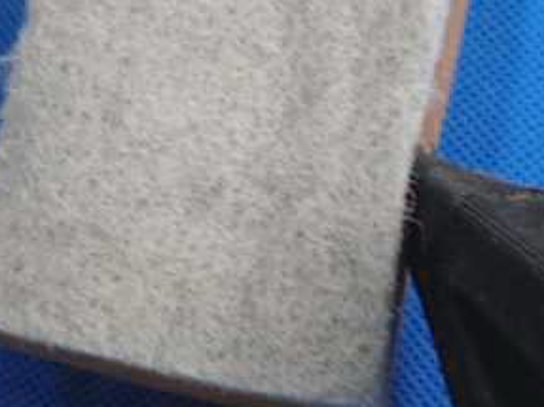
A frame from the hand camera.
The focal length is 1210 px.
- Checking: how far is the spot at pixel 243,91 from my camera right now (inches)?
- About 5.6 in.
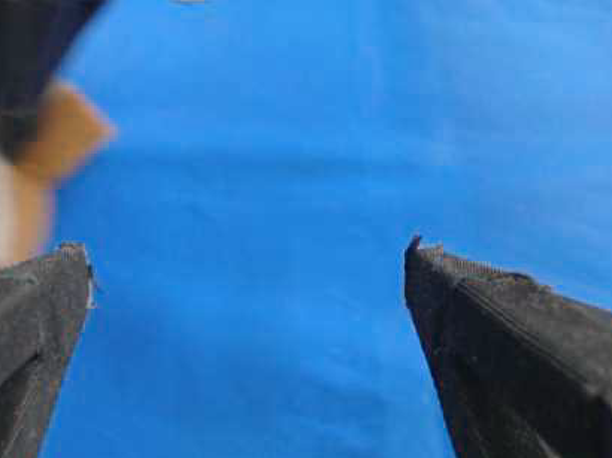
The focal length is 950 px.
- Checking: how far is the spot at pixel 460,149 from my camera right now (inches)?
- About 15.9 in.
